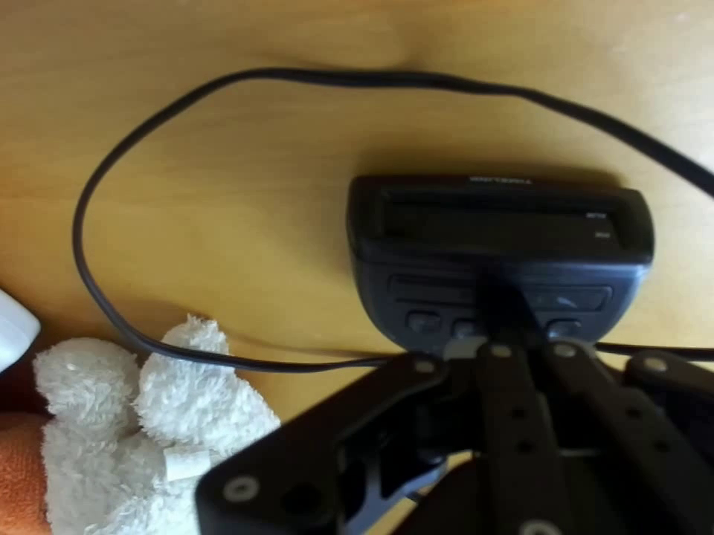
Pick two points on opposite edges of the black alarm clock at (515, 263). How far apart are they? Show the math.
True span ≈ 9.2 cm
Endpoints: (352, 263), (651, 263)
Apparent span = 651 - 352 = 299 px
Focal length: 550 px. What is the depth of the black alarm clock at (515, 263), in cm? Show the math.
Distance = focal length * true span / apparent span = 550 * 9.2 / 299 = 16.9 cm
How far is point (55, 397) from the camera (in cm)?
21.9
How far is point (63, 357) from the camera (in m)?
0.224
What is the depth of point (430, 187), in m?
0.177
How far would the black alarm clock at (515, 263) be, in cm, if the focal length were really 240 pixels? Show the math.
Distance = focal length * true span / apparent span = 240 * 9.2 / 299 = 7.4 cm
